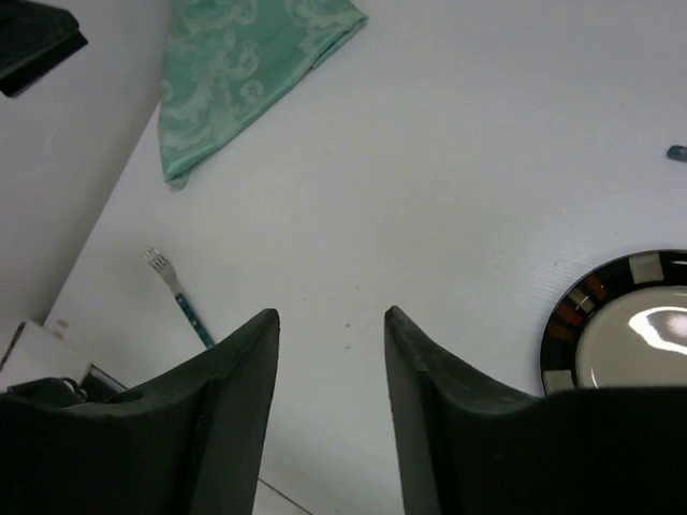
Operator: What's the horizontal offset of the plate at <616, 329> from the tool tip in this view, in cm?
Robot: From here, 26.6 cm to the right.
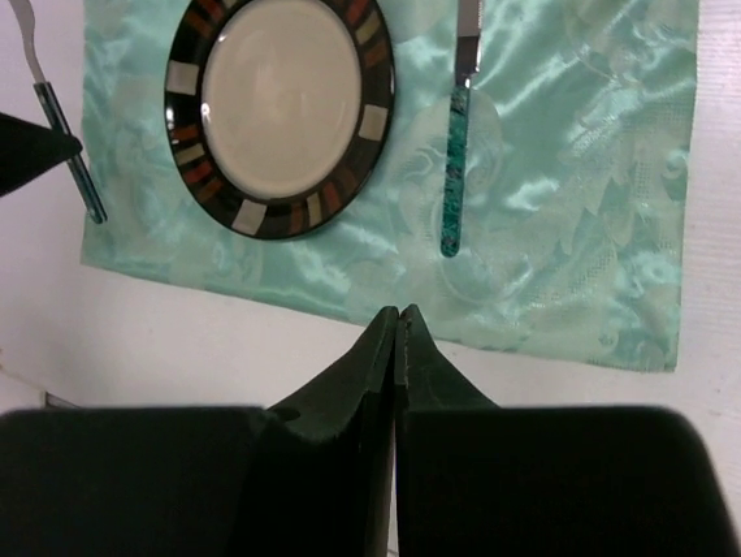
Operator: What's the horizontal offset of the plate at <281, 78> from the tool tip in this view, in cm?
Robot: From here, 10.2 cm to the left.
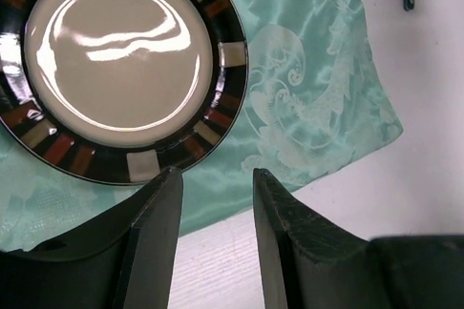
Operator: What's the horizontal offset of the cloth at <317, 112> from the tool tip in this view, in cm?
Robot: From here, 10.4 cm to the right.
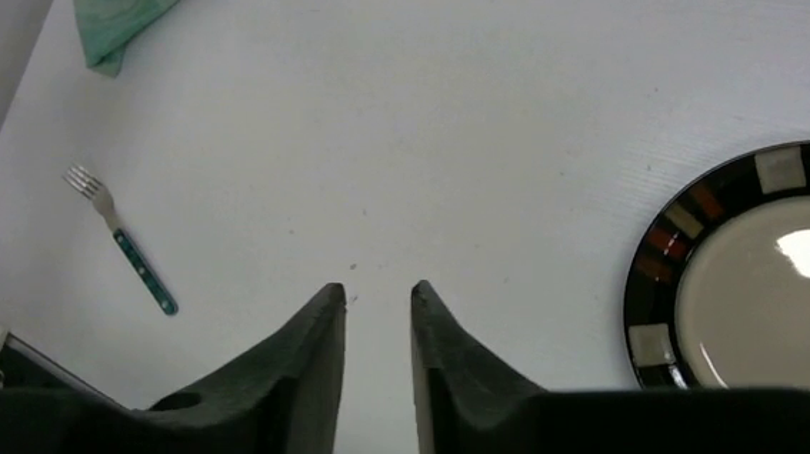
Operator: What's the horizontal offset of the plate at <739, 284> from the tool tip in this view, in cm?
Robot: From here, 22.7 cm to the right.
